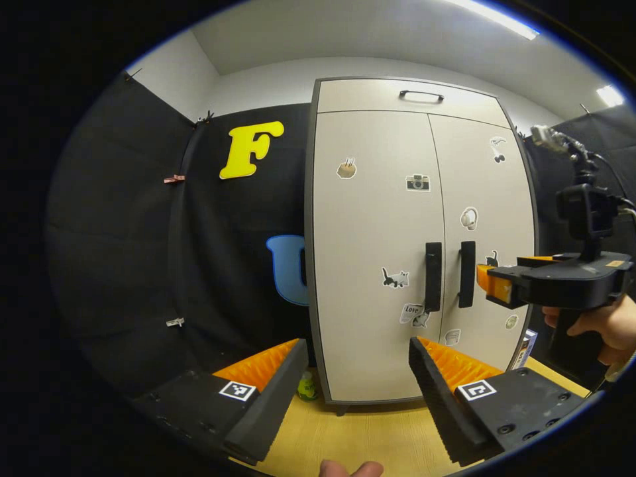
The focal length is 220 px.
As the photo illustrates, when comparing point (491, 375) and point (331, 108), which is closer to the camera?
point (491, 375)

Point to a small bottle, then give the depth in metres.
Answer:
(308, 386), 0.547 metres

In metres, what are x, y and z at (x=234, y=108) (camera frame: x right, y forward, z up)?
(-0.503, 0.903, 0.805)

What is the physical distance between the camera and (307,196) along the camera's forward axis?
0.41 meters

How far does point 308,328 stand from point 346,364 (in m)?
0.41

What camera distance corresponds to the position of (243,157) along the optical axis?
0.84 metres

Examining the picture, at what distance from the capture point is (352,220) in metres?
0.40

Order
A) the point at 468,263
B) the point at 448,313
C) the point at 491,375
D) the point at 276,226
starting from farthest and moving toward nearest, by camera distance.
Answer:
the point at 276,226 → the point at 448,313 → the point at 468,263 → the point at 491,375

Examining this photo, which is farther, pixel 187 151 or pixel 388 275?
pixel 187 151

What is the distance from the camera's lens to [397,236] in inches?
14.86

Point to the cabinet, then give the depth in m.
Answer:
(364, 218), 0.391 m

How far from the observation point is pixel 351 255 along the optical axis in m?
0.39

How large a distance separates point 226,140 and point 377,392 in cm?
123.0

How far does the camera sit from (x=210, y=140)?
2.835ft

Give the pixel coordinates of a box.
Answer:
(527, 347)

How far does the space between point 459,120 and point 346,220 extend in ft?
1.31

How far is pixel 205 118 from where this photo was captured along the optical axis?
879mm

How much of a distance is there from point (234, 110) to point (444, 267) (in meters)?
1.25

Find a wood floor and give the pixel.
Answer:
(357,434)

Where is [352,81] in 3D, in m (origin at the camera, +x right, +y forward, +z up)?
(0.065, 0.410, 0.474)

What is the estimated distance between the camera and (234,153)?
0.85 meters
